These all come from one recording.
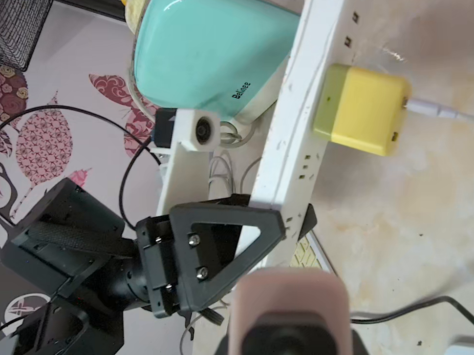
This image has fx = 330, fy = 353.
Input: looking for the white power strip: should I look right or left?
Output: right
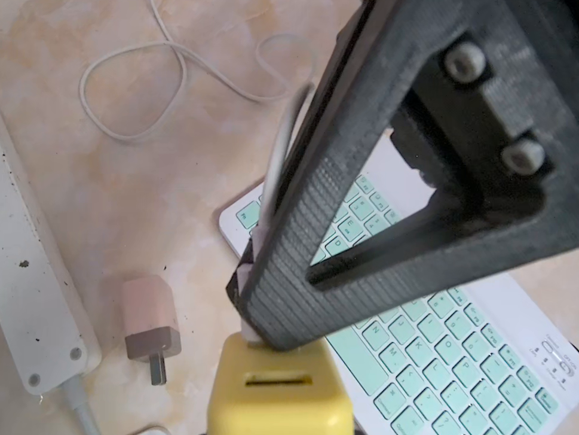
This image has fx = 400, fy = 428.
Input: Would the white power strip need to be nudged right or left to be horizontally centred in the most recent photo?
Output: right
